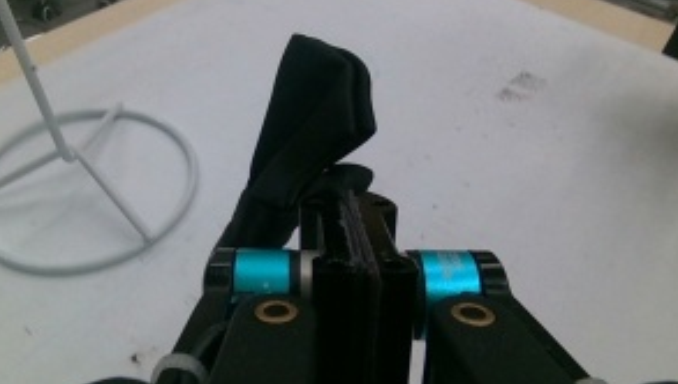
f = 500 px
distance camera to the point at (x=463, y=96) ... 40 cm
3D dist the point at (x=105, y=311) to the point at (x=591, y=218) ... 29 cm
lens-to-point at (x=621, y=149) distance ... 38 cm
